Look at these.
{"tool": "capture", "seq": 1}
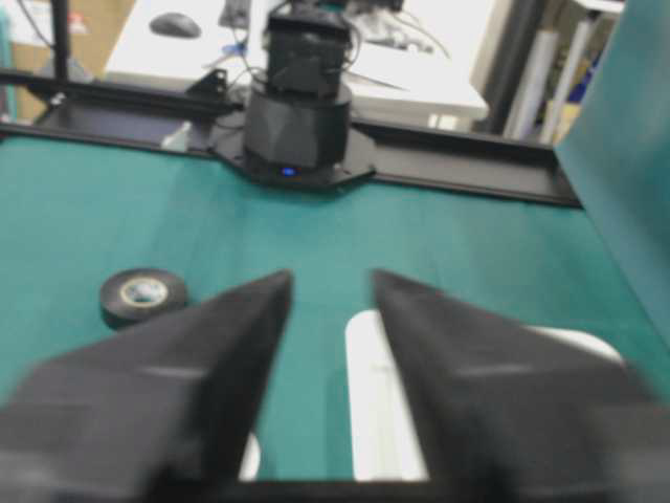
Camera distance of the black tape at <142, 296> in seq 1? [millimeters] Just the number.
552
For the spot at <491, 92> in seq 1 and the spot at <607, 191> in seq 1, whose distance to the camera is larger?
spot at <491, 92> in seq 1
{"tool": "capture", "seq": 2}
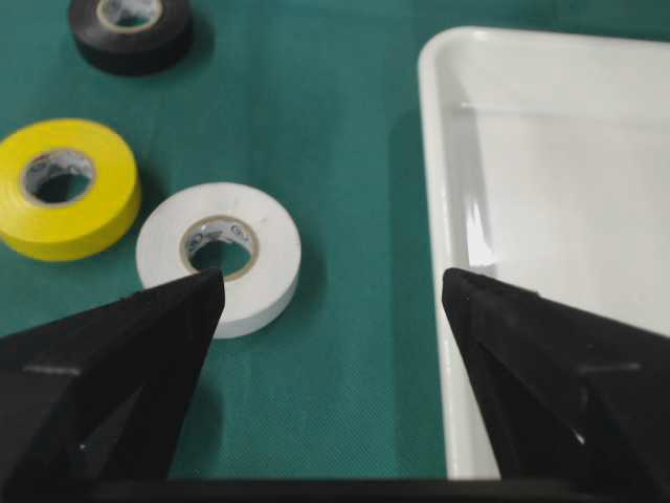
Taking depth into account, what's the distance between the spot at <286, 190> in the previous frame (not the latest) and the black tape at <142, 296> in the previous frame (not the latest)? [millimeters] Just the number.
266
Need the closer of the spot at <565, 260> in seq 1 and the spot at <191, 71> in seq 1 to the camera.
spot at <565, 260> in seq 1
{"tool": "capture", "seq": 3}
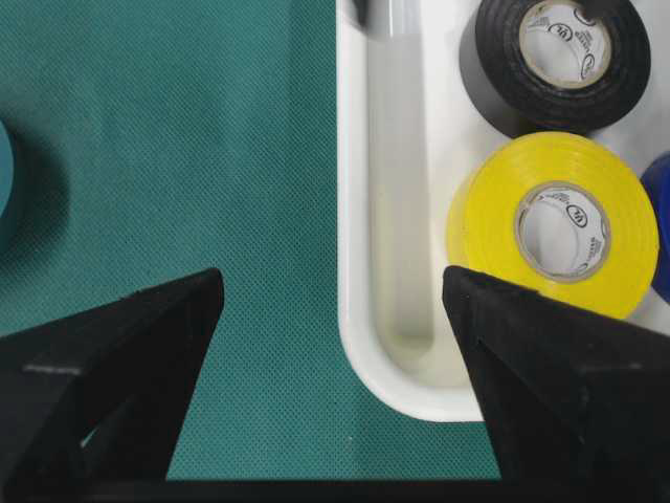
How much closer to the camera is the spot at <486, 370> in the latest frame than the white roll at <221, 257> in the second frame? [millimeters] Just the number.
202
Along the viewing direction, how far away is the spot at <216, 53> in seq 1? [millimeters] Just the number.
1253
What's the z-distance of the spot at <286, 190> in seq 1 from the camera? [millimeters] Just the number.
772
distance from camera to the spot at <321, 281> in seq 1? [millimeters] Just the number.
633
